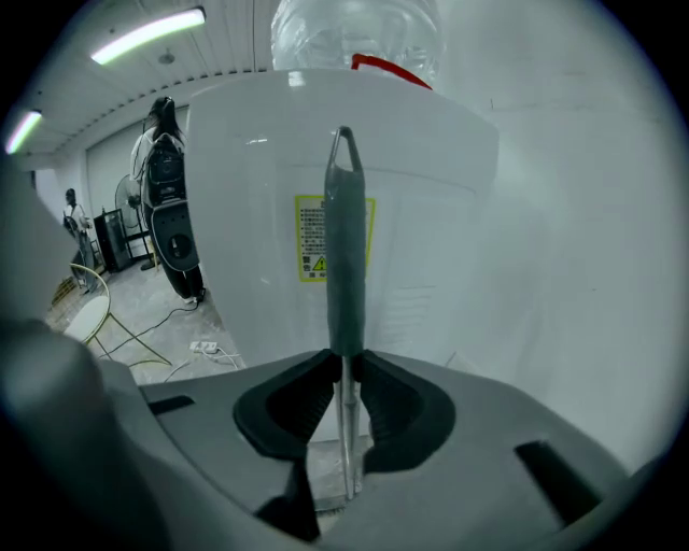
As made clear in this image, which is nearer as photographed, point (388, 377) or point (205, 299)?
point (388, 377)

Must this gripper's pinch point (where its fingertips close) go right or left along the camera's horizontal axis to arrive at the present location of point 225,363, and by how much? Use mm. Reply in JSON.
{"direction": "left", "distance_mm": 621}

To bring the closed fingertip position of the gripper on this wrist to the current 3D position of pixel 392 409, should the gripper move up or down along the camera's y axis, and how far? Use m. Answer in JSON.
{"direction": "down", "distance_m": 0.021}

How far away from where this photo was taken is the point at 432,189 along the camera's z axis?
0.20 meters

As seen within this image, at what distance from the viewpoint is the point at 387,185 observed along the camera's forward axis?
0.634ft

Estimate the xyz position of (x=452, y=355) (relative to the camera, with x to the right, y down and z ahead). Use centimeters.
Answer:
(27.2, 22.1, 34.6)

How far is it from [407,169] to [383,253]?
119 millimetres

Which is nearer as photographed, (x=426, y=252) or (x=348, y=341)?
(x=348, y=341)

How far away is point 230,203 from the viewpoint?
0.18 m

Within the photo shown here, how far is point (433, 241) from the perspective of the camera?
0.23 metres

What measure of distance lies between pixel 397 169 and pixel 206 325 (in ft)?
4.31

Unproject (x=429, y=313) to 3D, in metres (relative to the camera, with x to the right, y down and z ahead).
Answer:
(0.156, 0.083, 0.283)

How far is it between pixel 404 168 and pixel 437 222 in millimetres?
91

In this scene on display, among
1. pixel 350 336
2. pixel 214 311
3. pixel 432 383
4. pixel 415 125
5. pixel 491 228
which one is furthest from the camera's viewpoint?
pixel 214 311

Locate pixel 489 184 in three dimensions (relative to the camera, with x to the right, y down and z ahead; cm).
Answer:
(23.1, -13.8, 19.5)

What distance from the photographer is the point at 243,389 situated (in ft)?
0.17

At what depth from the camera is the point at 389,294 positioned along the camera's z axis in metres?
0.26

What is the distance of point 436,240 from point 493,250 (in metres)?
0.14

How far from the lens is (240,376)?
62 millimetres

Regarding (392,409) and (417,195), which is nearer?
(392,409)

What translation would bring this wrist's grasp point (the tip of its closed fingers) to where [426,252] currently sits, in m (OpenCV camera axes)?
(0.130, -0.080, 0.127)

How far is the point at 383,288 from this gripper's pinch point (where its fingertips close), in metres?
0.16

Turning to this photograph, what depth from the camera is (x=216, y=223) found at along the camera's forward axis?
7.43 inches

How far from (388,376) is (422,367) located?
0.02 meters

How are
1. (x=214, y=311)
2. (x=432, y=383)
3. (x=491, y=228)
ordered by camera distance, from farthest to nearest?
(x=214, y=311), (x=491, y=228), (x=432, y=383)

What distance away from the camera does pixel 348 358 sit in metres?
0.10

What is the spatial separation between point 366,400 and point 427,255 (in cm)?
21.3
